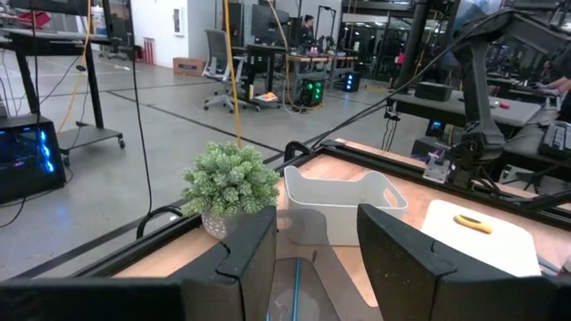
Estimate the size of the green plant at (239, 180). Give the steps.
Actual size: about 13.6 cm
Opposite edges: (185, 180), (277, 180)
Apparent size = 277 - 185 = 92 px
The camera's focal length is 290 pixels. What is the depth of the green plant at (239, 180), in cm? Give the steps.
Depth = focal length * actual size / apparent size = 290 * 13.6 / 92 = 42.9 cm
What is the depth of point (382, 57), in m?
5.304
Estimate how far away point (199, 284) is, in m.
0.040
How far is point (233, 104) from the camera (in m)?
4.506
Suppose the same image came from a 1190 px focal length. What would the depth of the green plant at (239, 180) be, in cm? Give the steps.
Depth = focal length * actual size / apparent size = 1190 * 13.6 / 92 = 175.9 cm
